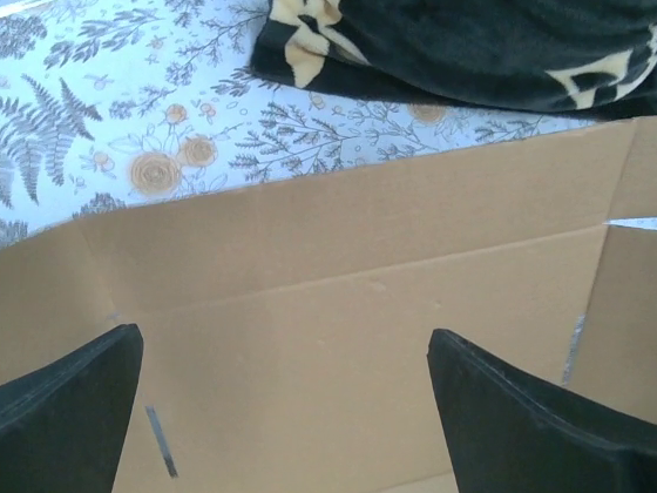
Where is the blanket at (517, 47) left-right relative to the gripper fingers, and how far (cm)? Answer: That's 18.7 cm right.
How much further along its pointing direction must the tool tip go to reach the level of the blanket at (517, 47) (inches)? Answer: Roughly 12.9 in ahead of the tips.
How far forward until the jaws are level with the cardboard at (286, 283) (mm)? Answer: About 71 mm, forward only.
